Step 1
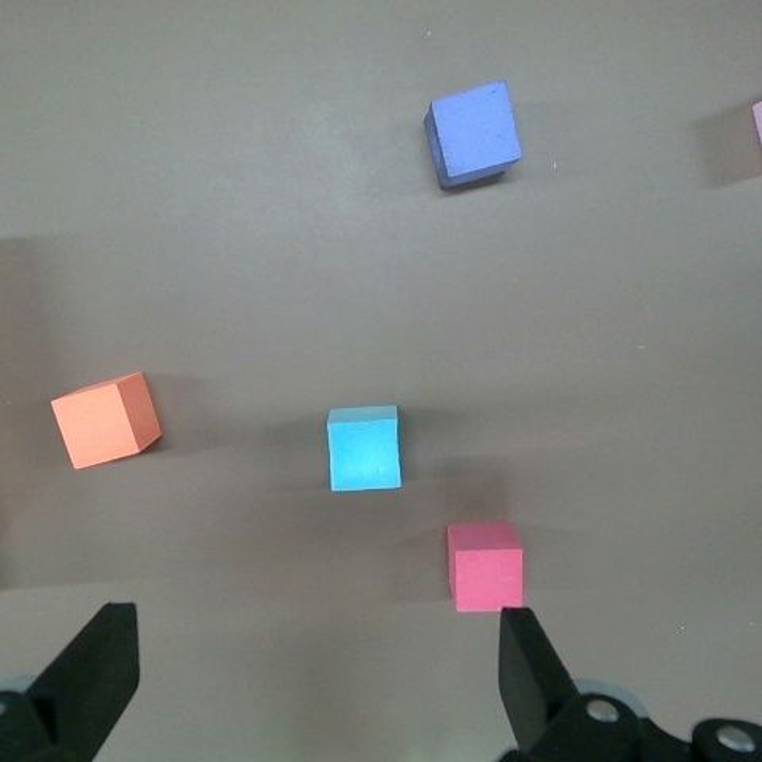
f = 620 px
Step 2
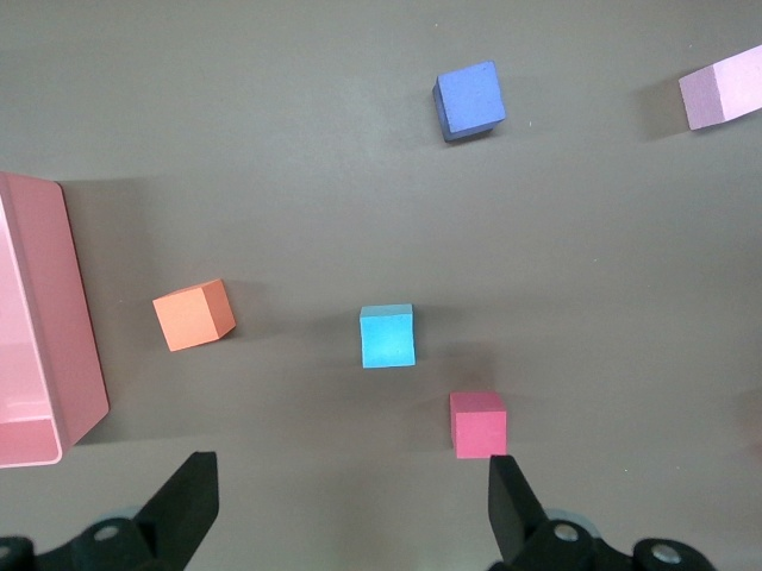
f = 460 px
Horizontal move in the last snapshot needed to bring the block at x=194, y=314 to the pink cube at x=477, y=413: right.
